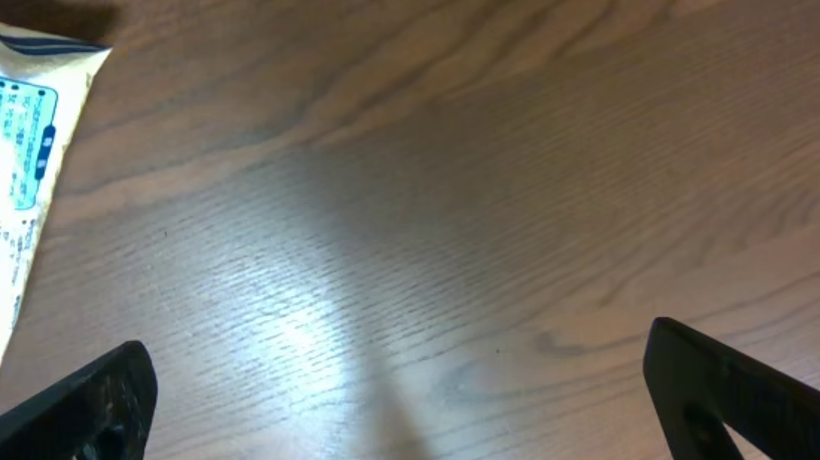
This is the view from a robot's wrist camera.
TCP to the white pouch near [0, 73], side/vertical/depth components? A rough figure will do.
16cm left, then 4cm up, then 12cm forward
